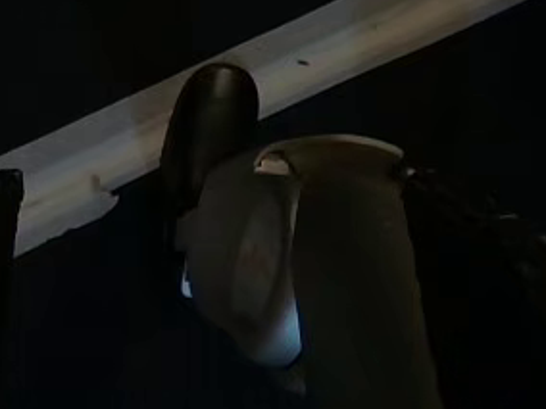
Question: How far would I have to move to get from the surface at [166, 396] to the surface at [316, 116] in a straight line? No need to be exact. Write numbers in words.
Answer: Twenty-five centimetres

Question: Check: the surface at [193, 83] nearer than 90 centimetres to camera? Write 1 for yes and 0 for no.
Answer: 1

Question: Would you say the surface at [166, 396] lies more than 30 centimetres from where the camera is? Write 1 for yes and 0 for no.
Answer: 1

